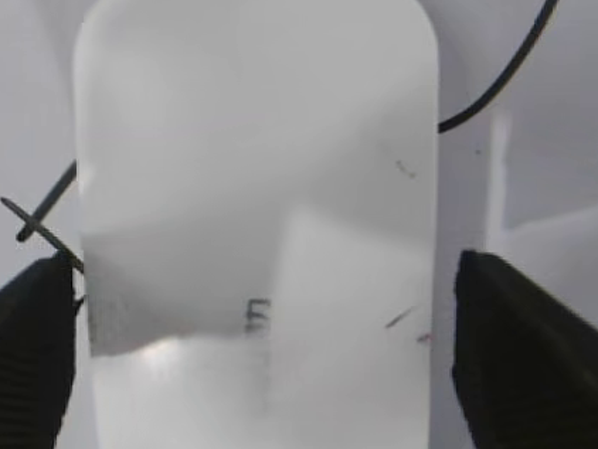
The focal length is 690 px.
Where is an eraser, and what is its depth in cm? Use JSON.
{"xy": [258, 125], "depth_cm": 11.3}
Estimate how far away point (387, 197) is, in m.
0.115
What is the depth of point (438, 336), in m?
0.158
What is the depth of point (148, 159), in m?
0.114
